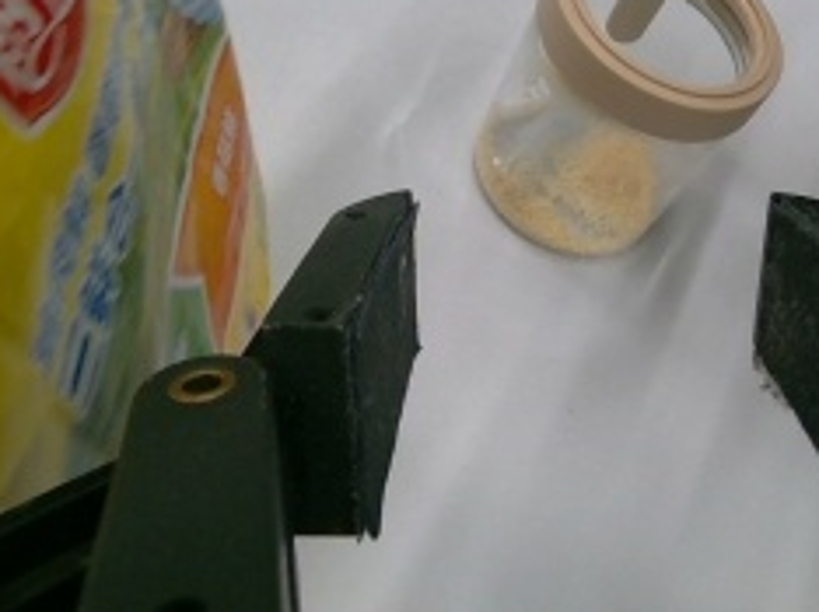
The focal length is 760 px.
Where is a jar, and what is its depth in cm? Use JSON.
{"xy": [645, 68], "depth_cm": 22.1}
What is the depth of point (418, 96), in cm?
31.1
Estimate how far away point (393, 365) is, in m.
0.092
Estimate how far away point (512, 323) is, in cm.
27.3
